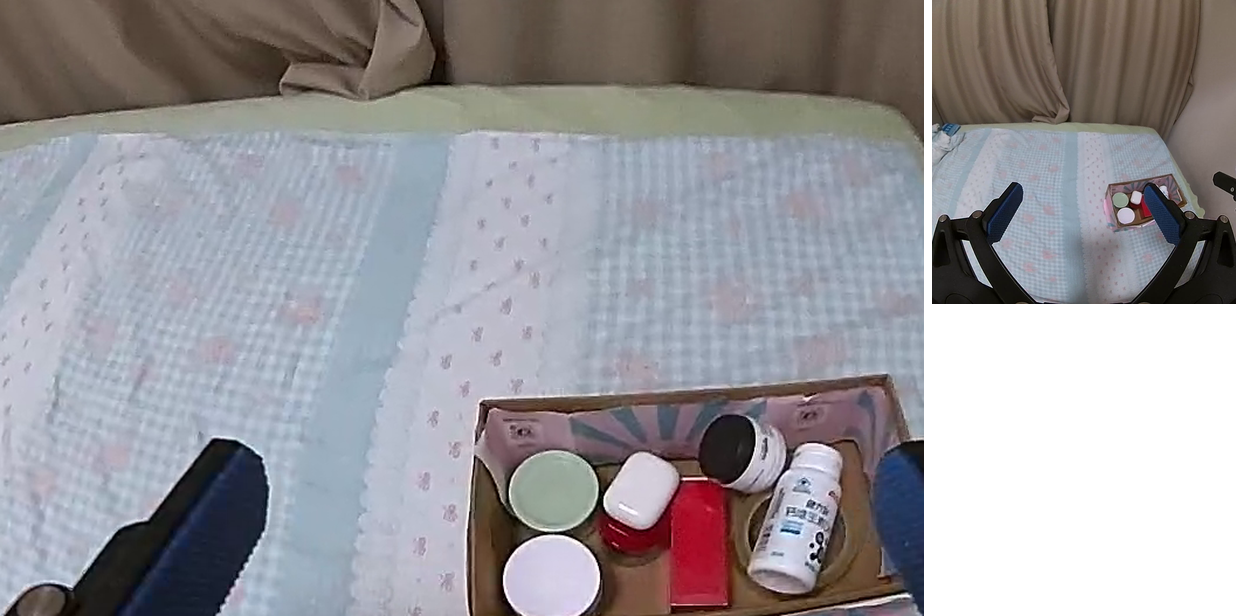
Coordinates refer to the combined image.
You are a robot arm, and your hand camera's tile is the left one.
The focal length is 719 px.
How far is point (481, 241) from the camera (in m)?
0.750
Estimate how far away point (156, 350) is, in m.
0.659
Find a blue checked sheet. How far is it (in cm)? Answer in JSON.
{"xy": [285, 334], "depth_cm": 67.5}
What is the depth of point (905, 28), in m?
0.865
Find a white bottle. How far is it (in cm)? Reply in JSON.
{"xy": [795, 517], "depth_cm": 43.9}
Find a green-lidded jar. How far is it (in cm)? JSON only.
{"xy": [553, 487], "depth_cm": 51.4}
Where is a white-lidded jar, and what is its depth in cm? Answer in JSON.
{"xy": [553, 579], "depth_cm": 45.2}
